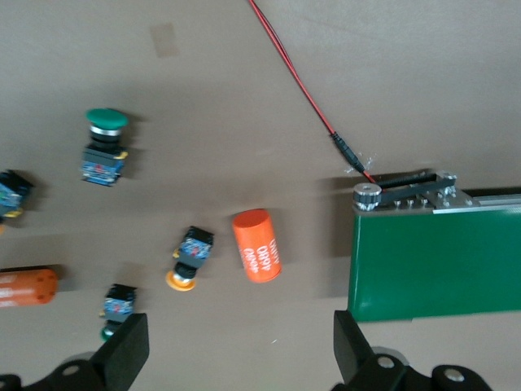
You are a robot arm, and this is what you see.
If a pointer moved straight across the picture from right to left, would it pass the blue-bodied green-capped button at (103,118) before the plain orange plastic cylinder at (252,224)?
Answer: No.
Would packing the blue-bodied green-capped button at (103,118) away shrink the tally of items left of the gripper in the camera's view?
Answer: Yes.
